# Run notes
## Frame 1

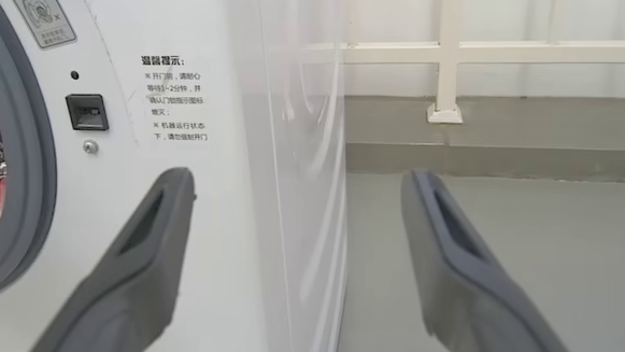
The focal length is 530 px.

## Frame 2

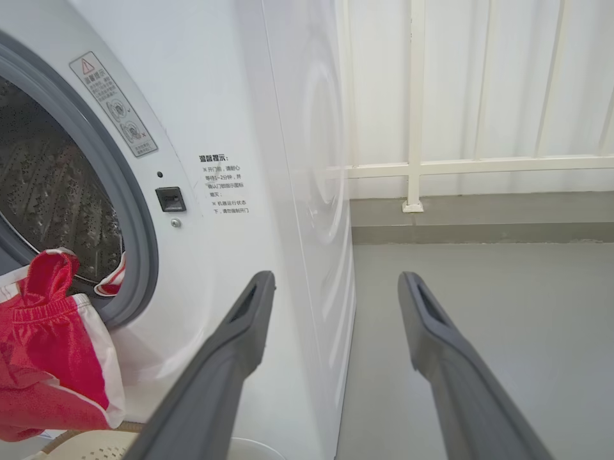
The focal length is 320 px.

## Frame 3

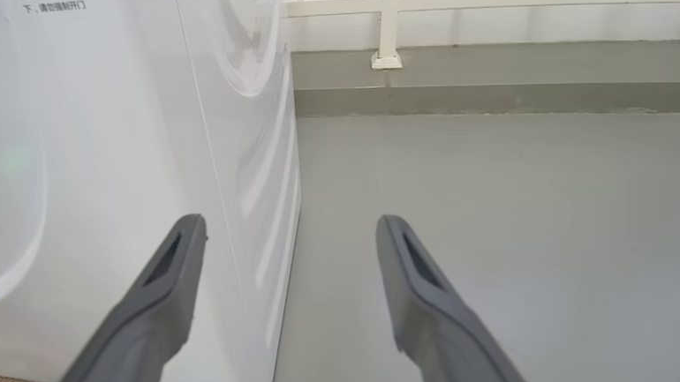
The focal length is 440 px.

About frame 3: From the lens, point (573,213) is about 80.1 centimetres away.
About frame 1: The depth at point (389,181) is 115.3 centimetres.
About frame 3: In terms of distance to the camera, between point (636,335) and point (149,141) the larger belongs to point (636,335).
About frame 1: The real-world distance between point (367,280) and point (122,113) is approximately 65.5 centimetres.
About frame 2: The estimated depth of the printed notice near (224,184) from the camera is 24.9 centimetres.
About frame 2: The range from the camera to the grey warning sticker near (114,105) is 26.2 centimetres.
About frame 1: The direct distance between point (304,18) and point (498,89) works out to 104.7 centimetres.
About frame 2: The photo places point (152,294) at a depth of 35.2 centimetres.
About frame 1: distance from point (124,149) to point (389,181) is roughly 89.1 centimetres
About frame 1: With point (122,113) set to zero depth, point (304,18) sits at 10.6 centimetres.
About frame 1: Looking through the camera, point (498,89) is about 133.2 centimetres away.
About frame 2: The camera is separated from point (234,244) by 27.1 centimetres.
